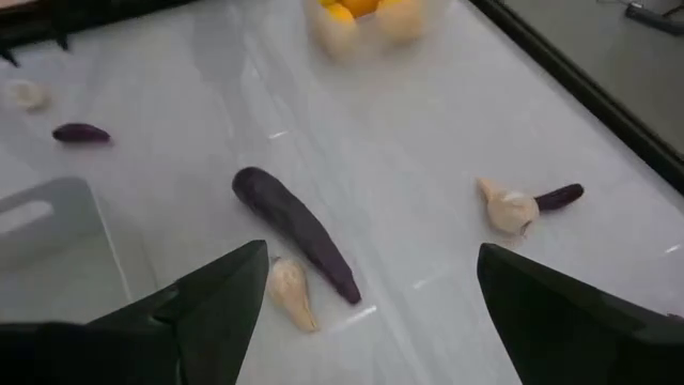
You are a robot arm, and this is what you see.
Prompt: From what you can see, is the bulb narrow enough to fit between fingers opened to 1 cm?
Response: No.

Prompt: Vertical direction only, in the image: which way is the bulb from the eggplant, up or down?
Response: Down.

